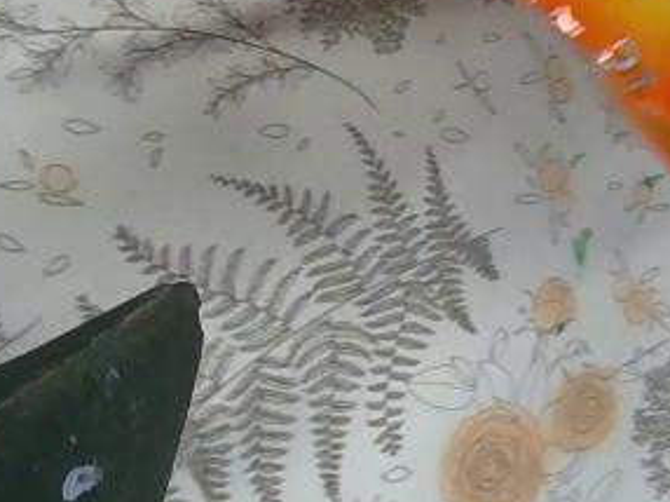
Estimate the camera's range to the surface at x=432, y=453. 0.289 m.
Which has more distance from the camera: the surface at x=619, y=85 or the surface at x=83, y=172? The surface at x=83, y=172, it's more distant.
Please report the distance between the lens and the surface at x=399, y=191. It's 0.281 m away.
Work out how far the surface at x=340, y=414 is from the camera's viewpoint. Roughly 0.275 m from the viewpoint.
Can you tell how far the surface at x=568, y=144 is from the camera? Close to 0.308 m.
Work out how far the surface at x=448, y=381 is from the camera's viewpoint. It's roughly 0.290 m from the lens.
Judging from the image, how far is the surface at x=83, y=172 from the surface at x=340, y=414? About 0.099 m apart.
